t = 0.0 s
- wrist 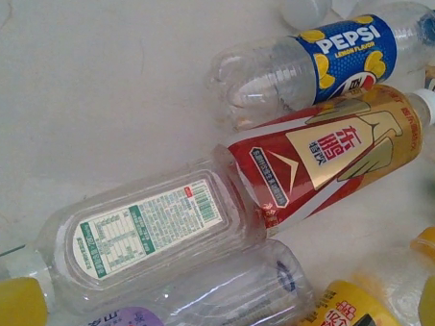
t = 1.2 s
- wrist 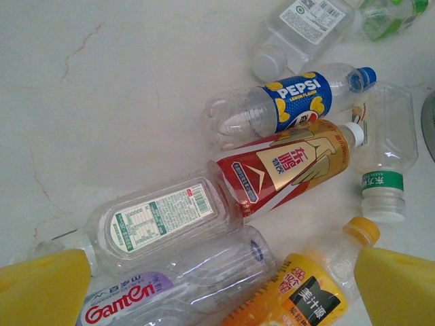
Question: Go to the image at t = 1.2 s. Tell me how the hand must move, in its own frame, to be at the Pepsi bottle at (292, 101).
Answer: Right by 7.2 cm / up by 1.0 cm / forward by 20.1 cm

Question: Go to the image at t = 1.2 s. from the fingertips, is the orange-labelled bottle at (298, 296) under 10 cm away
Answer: No

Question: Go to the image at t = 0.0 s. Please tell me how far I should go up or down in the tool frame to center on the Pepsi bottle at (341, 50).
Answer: Up by 2.4 cm

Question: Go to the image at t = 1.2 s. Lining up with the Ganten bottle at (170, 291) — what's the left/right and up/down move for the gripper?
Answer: Left by 3.7 cm / down by 9.9 cm

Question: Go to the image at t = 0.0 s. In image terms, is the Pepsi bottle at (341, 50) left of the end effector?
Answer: No

